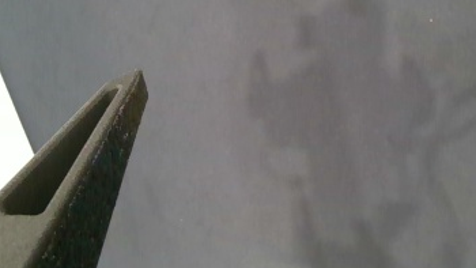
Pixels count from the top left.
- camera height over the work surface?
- Around 325 mm.
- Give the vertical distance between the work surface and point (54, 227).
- Around 264 mm.
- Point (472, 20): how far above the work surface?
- Around 0 mm.
